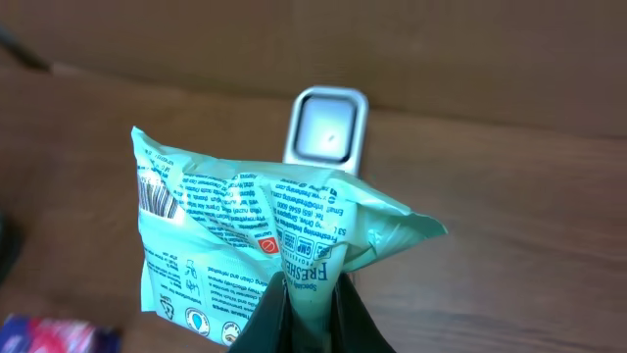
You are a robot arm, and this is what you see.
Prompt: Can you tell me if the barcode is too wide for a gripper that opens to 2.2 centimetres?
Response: no

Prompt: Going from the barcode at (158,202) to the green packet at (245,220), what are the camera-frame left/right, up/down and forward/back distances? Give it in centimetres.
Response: 3.1 right, 0.4 down and 1.2 back

